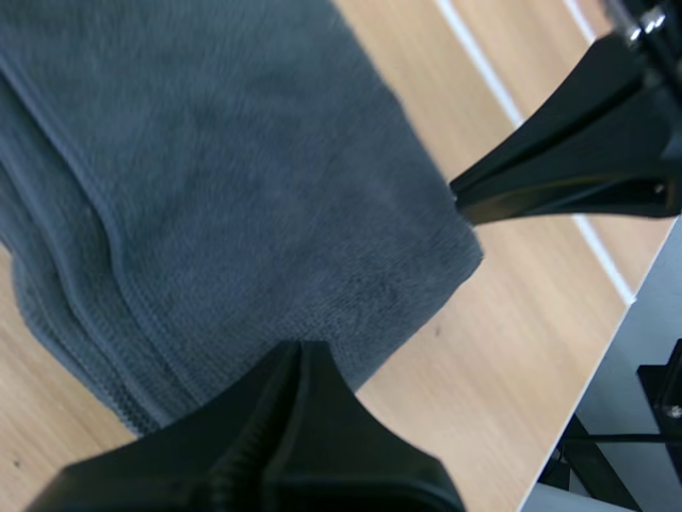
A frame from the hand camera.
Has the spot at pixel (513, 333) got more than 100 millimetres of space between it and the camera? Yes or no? yes
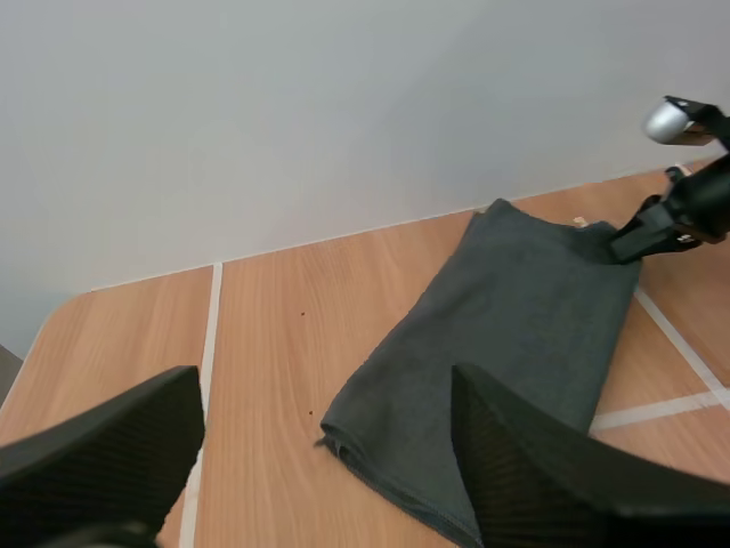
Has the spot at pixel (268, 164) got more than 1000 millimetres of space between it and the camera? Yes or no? no
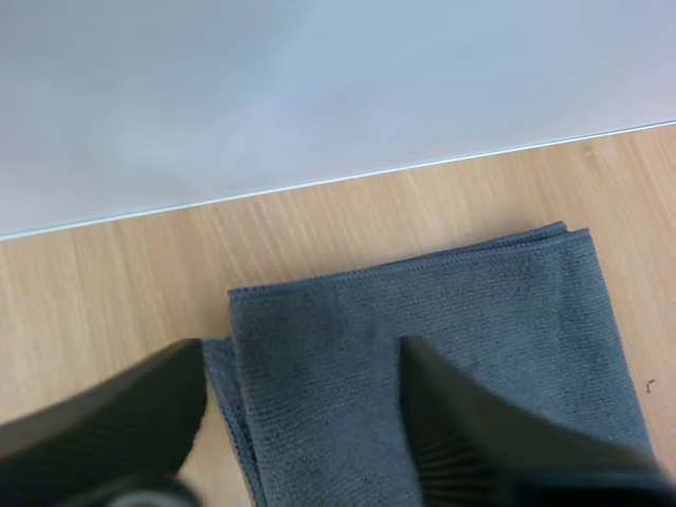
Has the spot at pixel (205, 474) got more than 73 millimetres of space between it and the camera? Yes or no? yes
